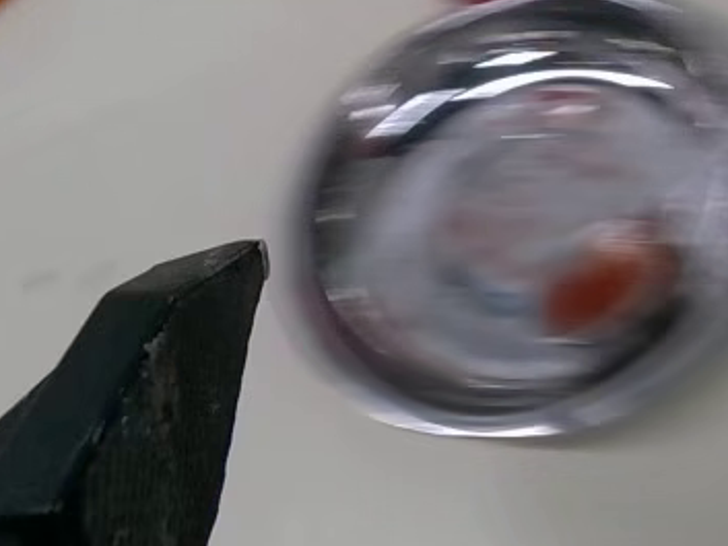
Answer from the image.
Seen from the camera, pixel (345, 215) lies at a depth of two hundred fifty-nine millimetres.
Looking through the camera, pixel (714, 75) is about two hundred twenty-one millimetres away.
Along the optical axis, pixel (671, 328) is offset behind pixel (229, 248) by ninety-four millimetres.
